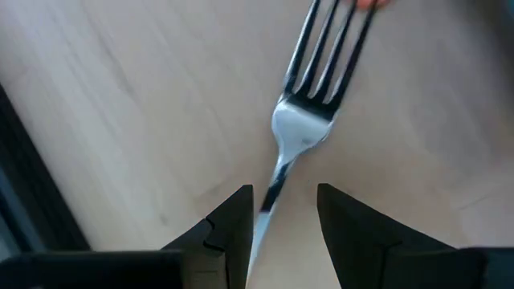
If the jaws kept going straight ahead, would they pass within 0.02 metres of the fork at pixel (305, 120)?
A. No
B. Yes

A

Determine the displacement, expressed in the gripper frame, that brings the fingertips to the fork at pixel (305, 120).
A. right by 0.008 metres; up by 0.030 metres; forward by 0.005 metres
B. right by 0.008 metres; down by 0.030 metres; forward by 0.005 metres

A

